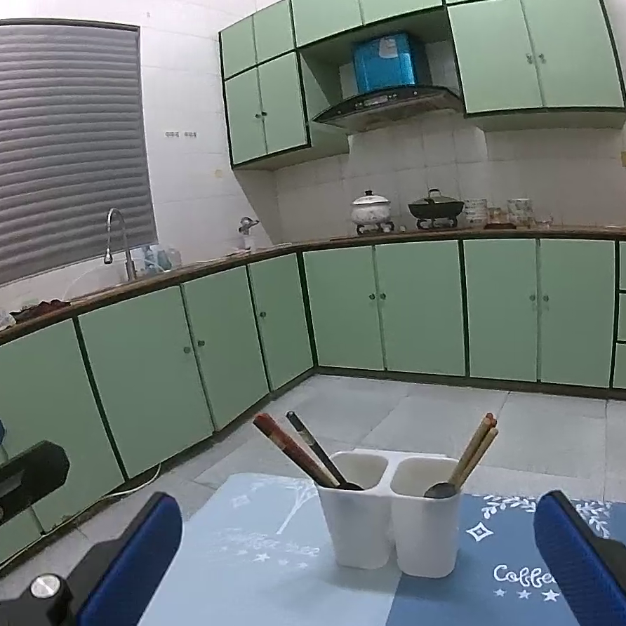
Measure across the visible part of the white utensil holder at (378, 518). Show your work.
True size: about 14.1 cm
Edges: (322, 507), (458, 518)
Size in the image = sqrt((458 - 322)^2 + (518 - 507)^2) = 136 px
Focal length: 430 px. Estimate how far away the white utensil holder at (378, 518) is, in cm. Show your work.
Distance from the camera = focal length * true size / size in the image = 430 * 14.1 / 136 = 44.6 cm
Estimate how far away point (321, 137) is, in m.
2.272
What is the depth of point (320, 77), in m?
2.185
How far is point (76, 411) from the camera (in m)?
1.326
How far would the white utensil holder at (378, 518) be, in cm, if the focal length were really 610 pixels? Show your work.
Distance from the camera = focal length * true size / size in the image = 610 * 14.1 / 136 = 63.2 cm
